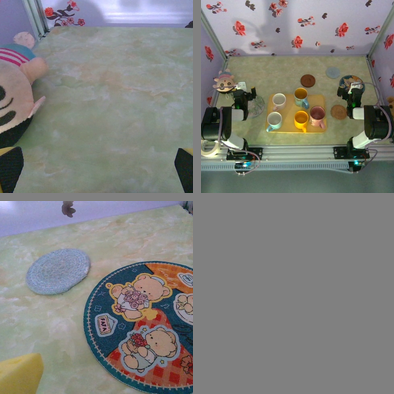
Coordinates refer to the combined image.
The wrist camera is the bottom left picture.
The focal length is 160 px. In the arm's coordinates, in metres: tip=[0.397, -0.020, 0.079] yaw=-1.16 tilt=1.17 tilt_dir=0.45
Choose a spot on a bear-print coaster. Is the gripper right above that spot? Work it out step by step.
Bear-print coaster: at (164, 329)
Going straight down, the gripper lands at: (127, 385)
Error right in the image ≈ 0.044 m
Error up in the image ≈ 0.053 m
Image right, in the arm's axes = (cos(yaw), sin(yaw)) = (cos(-1.16), sin(-1.16)) = (0.399, -0.917)
Image up, in the arm's axes = (-sin(yaw), cos(yaw)) = (0.917, 0.399)
Move = error right × image right + error up × image up = 0.044 × (0.399, -0.917) + 0.053 × (0.917, 0.399) = (0.066, -0.019) m
Goal = tip + move = (0.397, -0.020) + (0.066, -0.019) = (0.463, -0.039) m
Length of the move = √(0.066² + (-0.019)²) = 0.069 m
Lined up (within 0.02 m)? 0.069 ≥ 0.02, so no
